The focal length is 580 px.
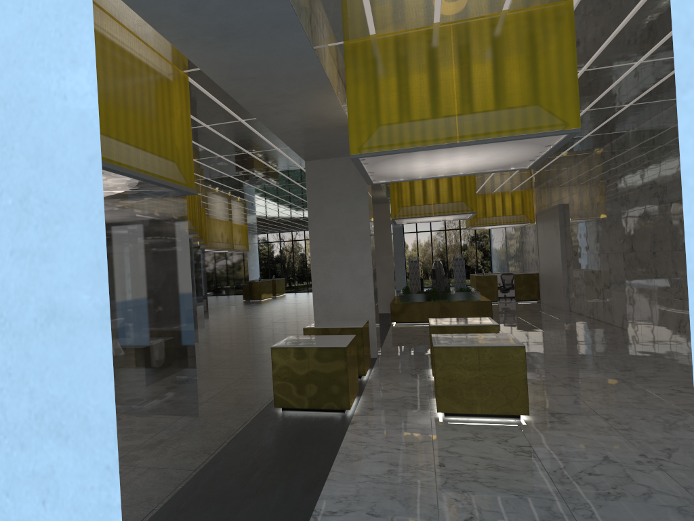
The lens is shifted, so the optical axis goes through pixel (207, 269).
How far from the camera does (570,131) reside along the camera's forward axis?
7.89m

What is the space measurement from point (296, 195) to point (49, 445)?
1080 inches

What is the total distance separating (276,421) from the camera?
31.0ft

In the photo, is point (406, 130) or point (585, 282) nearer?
point (406, 130)

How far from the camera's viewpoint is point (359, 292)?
15351 millimetres

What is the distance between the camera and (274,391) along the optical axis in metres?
9.97

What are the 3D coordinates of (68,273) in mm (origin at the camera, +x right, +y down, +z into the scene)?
(-214, 6, 894)

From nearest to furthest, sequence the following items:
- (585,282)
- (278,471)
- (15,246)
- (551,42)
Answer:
1. (15,246)
2. (278,471)
3. (551,42)
4. (585,282)

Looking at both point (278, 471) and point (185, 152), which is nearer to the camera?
point (278, 471)

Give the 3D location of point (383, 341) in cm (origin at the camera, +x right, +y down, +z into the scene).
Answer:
(558, 228, 1828)

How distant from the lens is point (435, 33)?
845 centimetres

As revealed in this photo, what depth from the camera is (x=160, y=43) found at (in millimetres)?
8545

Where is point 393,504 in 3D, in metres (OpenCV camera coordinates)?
(1.92, 2.43, 5.98)

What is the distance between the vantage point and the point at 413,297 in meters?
23.0

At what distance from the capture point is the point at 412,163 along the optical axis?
979 centimetres

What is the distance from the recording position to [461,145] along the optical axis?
837 centimetres

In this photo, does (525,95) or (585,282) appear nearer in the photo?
(525,95)

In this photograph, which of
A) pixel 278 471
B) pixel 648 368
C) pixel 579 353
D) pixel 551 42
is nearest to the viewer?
pixel 278 471

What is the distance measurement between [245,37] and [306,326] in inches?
289

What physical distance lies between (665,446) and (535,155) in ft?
15.6

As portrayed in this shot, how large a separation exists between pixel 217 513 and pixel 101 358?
222 inches

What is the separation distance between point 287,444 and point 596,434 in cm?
418

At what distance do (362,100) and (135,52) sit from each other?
3468mm
